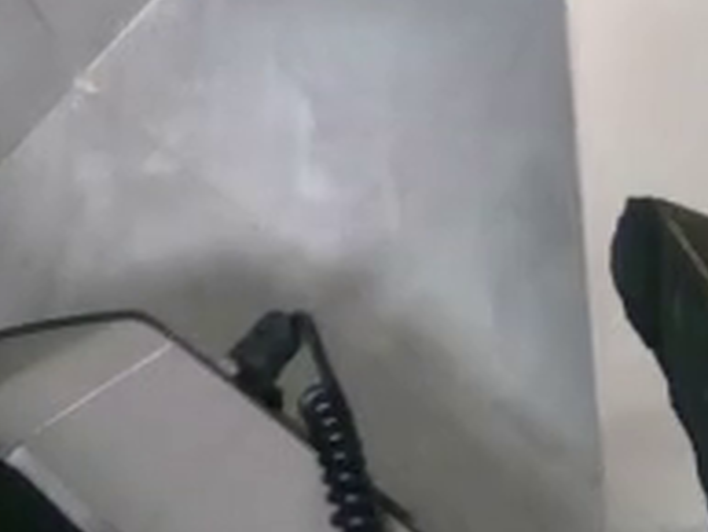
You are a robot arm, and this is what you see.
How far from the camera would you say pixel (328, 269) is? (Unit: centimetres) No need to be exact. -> 87 centimetres
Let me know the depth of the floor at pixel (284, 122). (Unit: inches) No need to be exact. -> 36 inches
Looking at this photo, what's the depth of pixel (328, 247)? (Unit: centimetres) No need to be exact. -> 87 centimetres
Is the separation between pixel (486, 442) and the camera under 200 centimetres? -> yep
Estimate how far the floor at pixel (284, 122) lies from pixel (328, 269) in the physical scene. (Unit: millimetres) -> 126 millimetres
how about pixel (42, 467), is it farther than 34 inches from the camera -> nope
